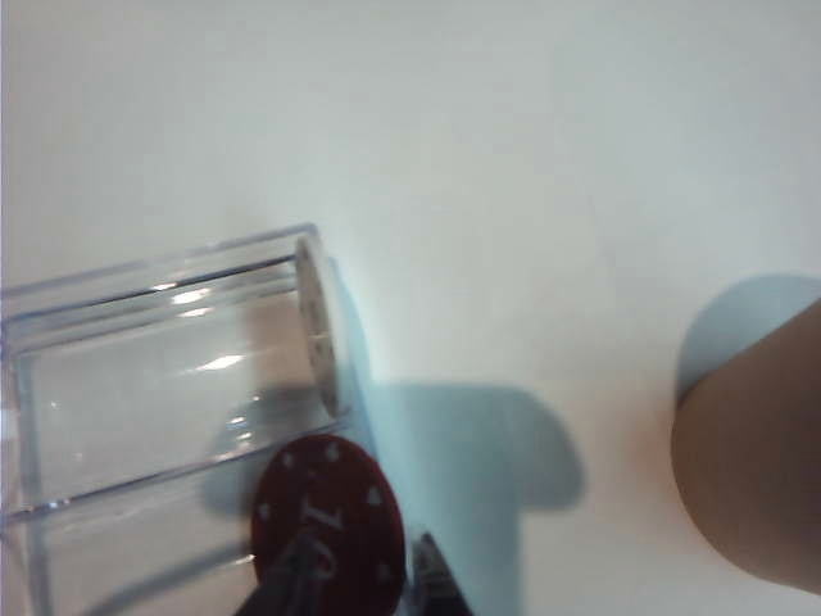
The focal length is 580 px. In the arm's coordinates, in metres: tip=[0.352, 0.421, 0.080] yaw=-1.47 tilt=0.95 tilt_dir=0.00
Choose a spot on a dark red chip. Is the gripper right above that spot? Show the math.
Dark red chip: pixel (323, 488)
Where the gripper would land: (363, 533)
Offset right in the image ≈ -0.007 m
Offset up in the image ≈ 0.007 m
Image right, in the arm's axes = (cos(yaw), sin(yaw)) = (cos(-1.47), sin(-1.47)) = (0.101, -0.995)
Image up, in the arm's axes = (-sin(yaw), cos(yaw)) = (0.995, 0.101)
Move = offset right · image right + offset up · image up = -0.007 · (0.101, -0.995) + 0.007 · (0.995, 0.101) = (0.006, 0.008) m
Goal = tip + move = (0.352, 0.421) + (0.006, 0.008) = (0.358, 0.429) m
Distance to move = √(0.006² + 0.008²) = 0.010 m
Lined up (within 0.02 m)? 0.010 < 0.02, so yes
